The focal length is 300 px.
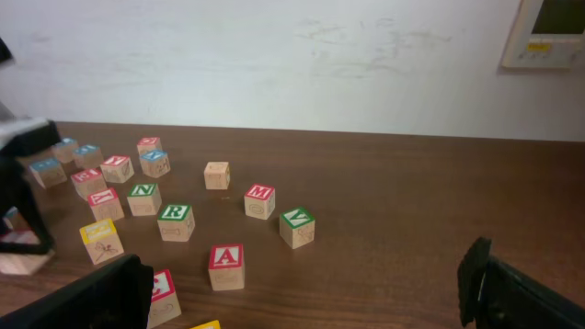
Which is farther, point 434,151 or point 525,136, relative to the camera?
point 525,136

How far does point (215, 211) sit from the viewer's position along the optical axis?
389 mm

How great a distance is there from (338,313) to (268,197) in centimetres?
15.4

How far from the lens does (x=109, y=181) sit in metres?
0.444

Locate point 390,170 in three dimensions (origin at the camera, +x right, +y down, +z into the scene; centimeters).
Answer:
(15.9, 1.0, 48.7)

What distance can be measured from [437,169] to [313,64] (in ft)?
0.943

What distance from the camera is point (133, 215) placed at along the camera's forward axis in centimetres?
38.0

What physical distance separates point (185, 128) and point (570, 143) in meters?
0.774

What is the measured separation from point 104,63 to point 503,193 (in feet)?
2.432

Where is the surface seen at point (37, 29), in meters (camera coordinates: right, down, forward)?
(-0.492, -0.259, 0.564)

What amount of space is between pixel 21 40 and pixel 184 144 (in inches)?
15.28

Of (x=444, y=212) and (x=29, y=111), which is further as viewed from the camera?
(x=29, y=111)

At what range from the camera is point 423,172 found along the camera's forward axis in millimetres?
483

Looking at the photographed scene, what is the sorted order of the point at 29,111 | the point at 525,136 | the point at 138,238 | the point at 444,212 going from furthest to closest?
the point at 29,111 → the point at 525,136 → the point at 444,212 → the point at 138,238

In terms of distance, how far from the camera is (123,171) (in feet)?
1.456

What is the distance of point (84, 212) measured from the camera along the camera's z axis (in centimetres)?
38.5

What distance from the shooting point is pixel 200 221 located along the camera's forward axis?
0.374 meters

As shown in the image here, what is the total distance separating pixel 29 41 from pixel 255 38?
0.450 m

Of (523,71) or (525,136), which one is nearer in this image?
(523,71)

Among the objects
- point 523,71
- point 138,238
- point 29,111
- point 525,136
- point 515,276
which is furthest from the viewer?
point 29,111

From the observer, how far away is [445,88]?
1.841 ft

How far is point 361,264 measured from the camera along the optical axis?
12.45 inches

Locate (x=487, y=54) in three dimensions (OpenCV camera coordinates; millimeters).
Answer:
(345, -194, 526)
